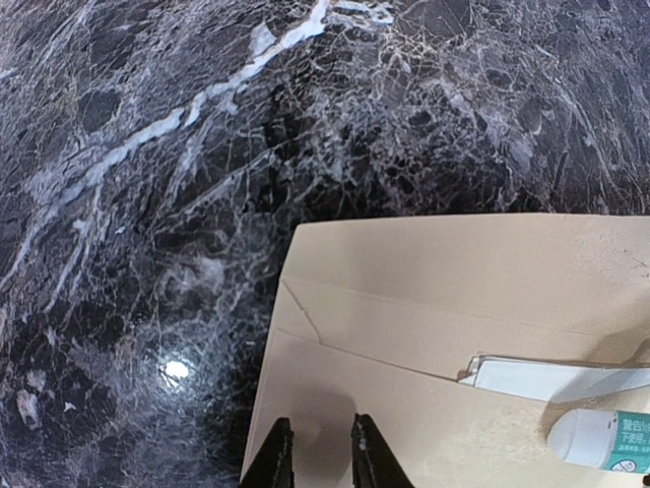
Question: how far forward along the approach axis is the kraft-brown envelope relative to the finger tips
Answer in m.
Answer: approx. 0.020 m

Question: how do i move the hand so it points straight at the kraft-brown envelope, left/right and up/down
Answer in m.
Answer: 0.018 m right, then 0.031 m up

